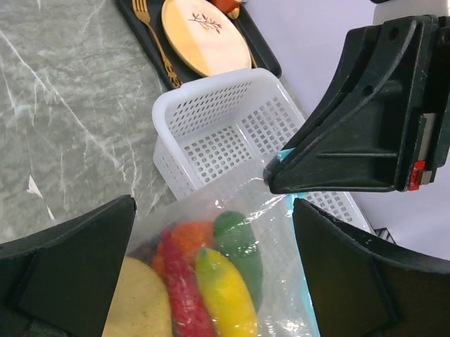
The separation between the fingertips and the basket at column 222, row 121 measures thirty-four centimetres.
